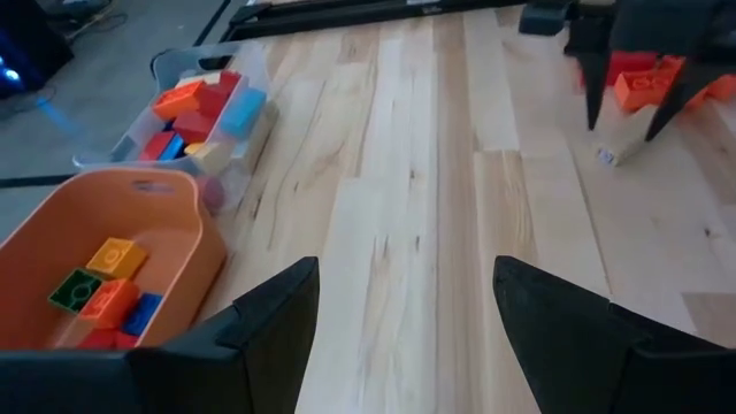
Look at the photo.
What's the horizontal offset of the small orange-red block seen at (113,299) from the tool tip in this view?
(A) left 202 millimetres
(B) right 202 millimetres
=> (A) left 202 millimetres
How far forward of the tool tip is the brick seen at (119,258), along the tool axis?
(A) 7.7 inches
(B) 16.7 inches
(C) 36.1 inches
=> (A) 7.7 inches
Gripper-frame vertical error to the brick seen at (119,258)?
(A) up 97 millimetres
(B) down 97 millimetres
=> (B) down 97 millimetres
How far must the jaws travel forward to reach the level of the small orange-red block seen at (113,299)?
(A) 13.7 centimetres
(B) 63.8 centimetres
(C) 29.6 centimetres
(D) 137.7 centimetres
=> (A) 13.7 centimetres
